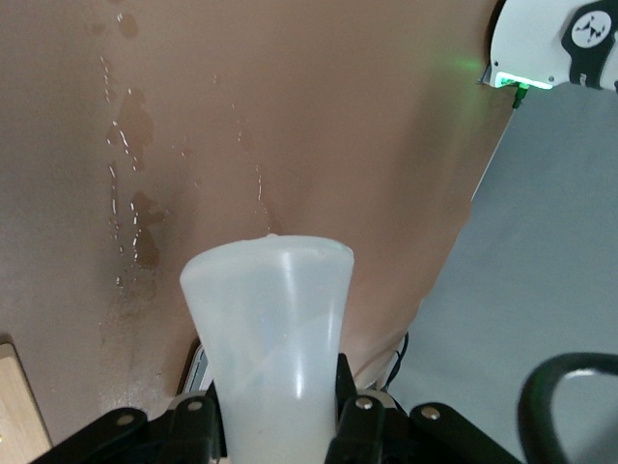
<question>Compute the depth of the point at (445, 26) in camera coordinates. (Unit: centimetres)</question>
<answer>45.3 centimeters.</answer>
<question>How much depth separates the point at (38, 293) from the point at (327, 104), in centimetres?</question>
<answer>9.7 centimeters.</answer>
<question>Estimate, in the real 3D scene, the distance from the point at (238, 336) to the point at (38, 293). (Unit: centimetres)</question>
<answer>26.3 centimeters.</answer>
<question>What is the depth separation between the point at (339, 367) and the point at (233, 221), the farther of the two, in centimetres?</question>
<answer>25.7 centimeters.</answer>
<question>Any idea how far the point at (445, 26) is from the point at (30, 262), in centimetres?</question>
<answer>49.9 centimeters.</answer>
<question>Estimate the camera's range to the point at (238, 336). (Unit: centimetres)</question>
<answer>12.8 centimeters.</answer>
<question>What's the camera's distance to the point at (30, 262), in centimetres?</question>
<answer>28.5 centimeters.</answer>
